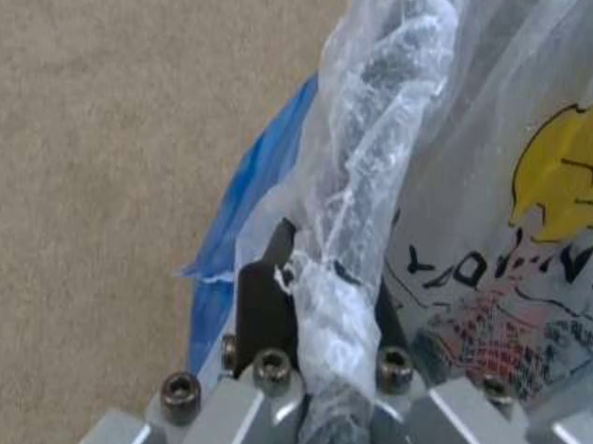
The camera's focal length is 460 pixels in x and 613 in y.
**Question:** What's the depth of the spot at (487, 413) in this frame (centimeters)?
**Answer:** 8.4 centimeters

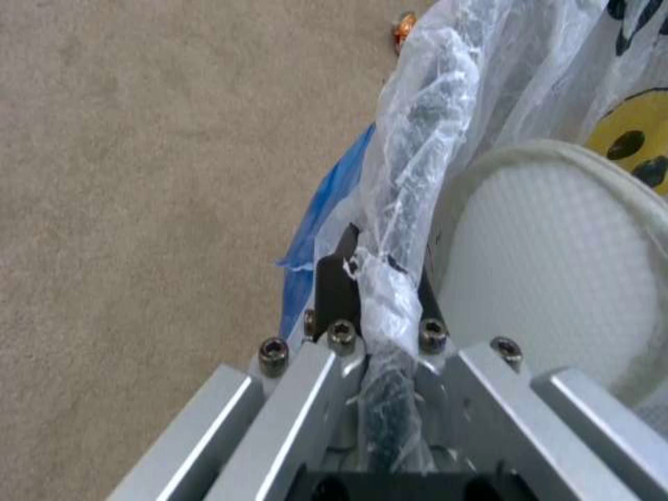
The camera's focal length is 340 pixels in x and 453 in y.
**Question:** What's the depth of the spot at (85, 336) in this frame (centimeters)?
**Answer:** 38.4 centimeters

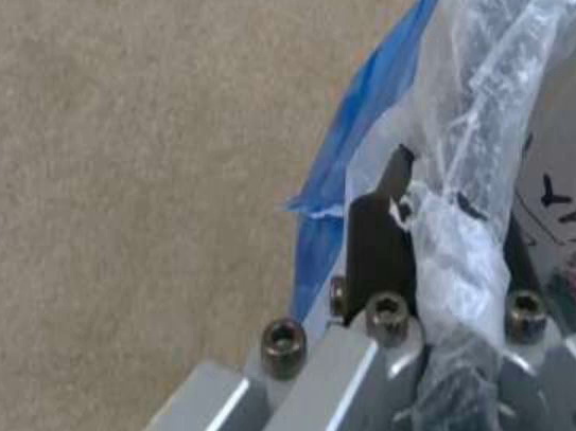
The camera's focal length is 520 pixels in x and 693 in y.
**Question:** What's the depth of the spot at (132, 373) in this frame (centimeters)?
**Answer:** 37.6 centimeters

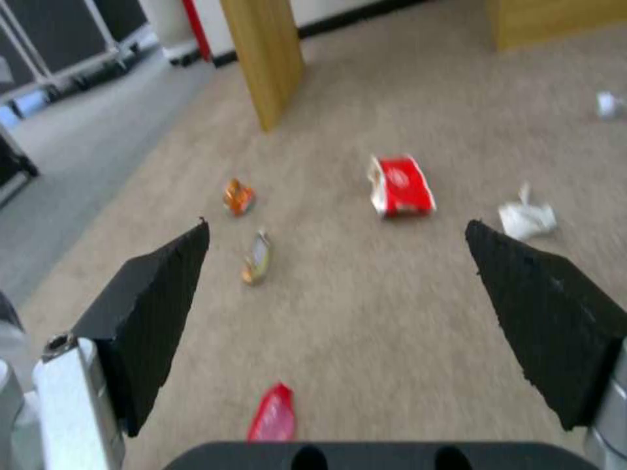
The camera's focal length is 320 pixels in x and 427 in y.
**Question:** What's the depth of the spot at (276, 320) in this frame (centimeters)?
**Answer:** 53.6 centimeters

